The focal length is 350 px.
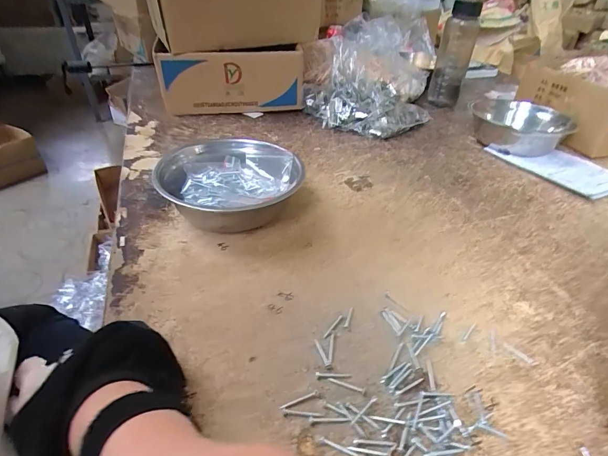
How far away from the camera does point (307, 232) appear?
49.6 centimetres

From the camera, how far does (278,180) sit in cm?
51.0

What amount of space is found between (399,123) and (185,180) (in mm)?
499

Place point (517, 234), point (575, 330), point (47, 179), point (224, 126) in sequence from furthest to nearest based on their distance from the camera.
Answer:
point (47, 179) > point (224, 126) > point (517, 234) > point (575, 330)

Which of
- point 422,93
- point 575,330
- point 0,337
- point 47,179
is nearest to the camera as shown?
point 0,337

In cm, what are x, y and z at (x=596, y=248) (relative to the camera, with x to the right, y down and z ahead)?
(41.8, 3.0, 49.8)

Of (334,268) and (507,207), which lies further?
(507,207)

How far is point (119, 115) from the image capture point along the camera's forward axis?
243.9 cm

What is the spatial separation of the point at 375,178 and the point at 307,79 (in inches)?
15.30

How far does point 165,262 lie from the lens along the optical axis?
433mm

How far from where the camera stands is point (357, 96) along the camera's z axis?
75.1 cm

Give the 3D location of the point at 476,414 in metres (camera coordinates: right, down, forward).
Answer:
(0.150, 0.163, 0.306)

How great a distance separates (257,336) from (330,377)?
8.4 cm

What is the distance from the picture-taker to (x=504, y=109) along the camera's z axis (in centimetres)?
78.4

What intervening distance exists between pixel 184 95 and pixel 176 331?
23.43 inches

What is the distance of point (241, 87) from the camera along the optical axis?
785 millimetres

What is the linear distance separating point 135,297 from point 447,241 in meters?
0.405

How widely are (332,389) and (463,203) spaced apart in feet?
1.290

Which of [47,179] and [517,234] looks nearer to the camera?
[517,234]

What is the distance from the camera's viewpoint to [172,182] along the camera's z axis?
1.580ft

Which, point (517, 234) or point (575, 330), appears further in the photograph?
point (517, 234)

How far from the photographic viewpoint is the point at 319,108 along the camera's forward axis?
831 mm

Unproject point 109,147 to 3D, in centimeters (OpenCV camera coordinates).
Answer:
(-127.1, -52.7, 231.9)
